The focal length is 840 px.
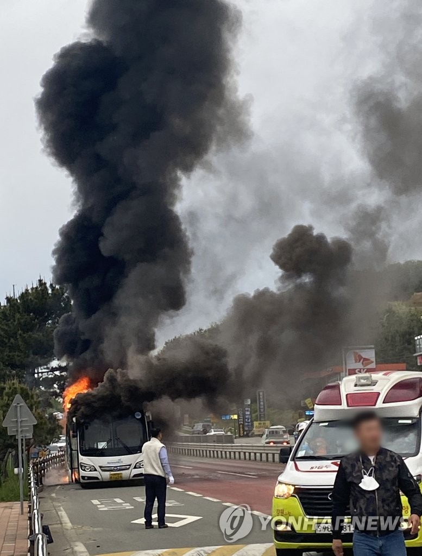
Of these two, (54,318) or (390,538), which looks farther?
(54,318)

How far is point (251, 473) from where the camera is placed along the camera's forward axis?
30.2m

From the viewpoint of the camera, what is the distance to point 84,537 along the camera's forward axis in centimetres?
1334

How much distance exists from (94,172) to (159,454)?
33.1 m

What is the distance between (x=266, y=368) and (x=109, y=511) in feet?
84.1

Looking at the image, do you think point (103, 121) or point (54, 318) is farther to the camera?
point (54, 318)

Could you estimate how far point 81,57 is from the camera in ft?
153

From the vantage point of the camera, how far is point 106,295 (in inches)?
1698

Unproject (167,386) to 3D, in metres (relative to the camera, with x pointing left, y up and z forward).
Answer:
(1.82, -4.51, 34.75)

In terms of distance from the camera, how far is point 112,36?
47562 mm

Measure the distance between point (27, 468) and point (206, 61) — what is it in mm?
24628

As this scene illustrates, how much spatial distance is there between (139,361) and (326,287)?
38.8ft

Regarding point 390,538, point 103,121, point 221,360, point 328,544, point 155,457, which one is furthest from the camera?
point 103,121

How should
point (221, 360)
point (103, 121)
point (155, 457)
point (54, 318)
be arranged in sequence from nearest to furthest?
point (155, 457)
point (221, 360)
point (103, 121)
point (54, 318)

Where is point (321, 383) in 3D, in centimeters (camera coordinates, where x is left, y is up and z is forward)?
(-750, -714, 5700)

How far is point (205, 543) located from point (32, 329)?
153 feet

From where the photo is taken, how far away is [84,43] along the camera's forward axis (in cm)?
4756

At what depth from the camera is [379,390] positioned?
1017 centimetres

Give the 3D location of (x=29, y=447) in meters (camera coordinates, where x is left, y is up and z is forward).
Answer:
(7.40, -6.93, 34.22)

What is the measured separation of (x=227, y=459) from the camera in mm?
49250

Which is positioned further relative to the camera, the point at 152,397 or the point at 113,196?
the point at 113,196

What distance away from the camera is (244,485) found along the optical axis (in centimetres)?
2350

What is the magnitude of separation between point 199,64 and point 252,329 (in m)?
15.3
